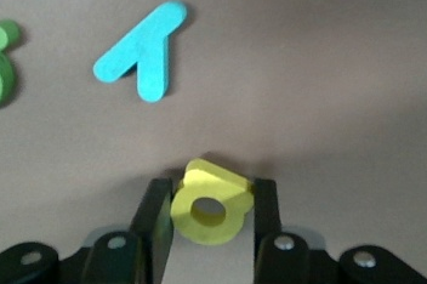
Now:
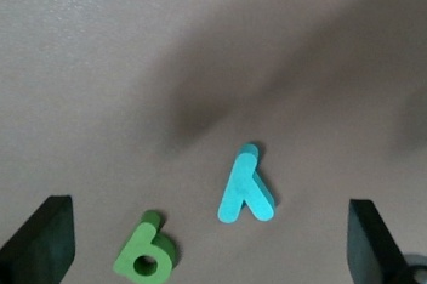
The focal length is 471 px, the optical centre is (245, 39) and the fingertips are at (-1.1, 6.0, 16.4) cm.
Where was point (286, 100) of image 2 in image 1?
out of view
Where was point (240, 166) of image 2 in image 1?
[156, 20]
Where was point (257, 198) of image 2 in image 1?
[153, 70]
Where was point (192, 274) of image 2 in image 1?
[15, 126]
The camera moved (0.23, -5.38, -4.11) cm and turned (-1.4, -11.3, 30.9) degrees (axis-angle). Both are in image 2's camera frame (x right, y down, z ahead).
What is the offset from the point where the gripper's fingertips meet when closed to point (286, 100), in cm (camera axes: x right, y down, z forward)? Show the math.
Same point in image 1: out of view, so can't triangulate
Estimated depth: about 18.8 cm
Right of the camera = (x - centre x) * depth / focal length = (286 - 245) * 18.8 / 471 = 1.6 cm
Down from the camera = (y - centre y) * depth / focal length = (100 - 39) * 18.8 / 471 = 2.4 cm
Offset = (right, down, depth) - fingertips = (1.6, 2.4, 18.8) - (-1.1, 6.0, 16.4) = (2.7, -3.6, 2.4) cm
Would closing now pinch that exact spot? no
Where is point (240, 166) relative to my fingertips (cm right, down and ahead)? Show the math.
Same point in image 1: (156, 20)
Lens distortion: small
Corrected for the turn = (156, 20) rotated by (1.4, 11.3, -30.9) degrees = (245, 33)
Shift in y = 33 - 166 = -133 px
Pixels from centre = 33 - 39 = -6 px
Depth = (focal length * move down - pixels from centre * move ahead) / shift = (471 * (-5.38) - (-6) * (-4.11)) / (-133) = (-2533.98 - 24.66) / (-133) = -2558.64 / (-133) = 19.2 cm
Right of the camera = (x - centre x) * depth / focal length = (240 - 245) * 19.2 / 471 = -0.2 cm
Down from the camera = (y - centre y) * depth / focal length = (166 - 39) * 19.2 / 471 = 5.2 cm
Offset = (right, down, depth) - fingertips = (-0.2, 5.2, 19.2) - (-1.1, 6.0, 16.4) = (0.9, -0.8, 2.8) cm
Would closing now pinch that exact spot? no
